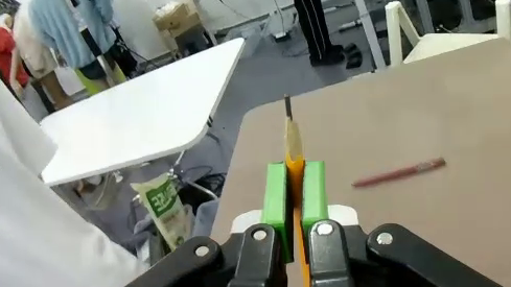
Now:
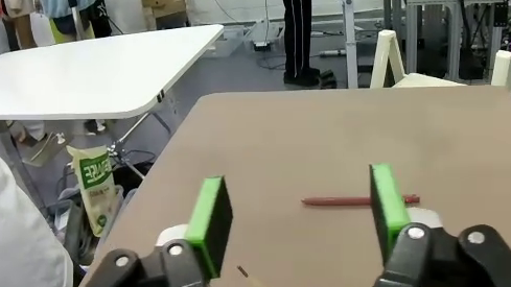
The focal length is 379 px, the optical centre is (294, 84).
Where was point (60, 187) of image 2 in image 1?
[131, 221]
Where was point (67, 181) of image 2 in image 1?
[136, 214]
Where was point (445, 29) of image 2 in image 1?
out of view
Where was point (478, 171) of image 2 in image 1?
[491, 125]
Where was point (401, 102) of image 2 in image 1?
[418, 77]
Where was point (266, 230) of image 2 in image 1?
hidden
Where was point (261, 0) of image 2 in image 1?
out of view
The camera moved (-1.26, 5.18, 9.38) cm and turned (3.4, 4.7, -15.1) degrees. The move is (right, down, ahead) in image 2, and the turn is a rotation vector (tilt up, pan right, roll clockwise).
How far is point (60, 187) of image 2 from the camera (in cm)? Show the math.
Same point in image 1: (131, 221)
Lens distortion: too large to triangulate
Depth: about 188.4 cm
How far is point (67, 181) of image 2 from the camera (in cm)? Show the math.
Same point in image 1: (136, 214)
Lens distortion: too large to triangulate
Depth: about 192.6 cm
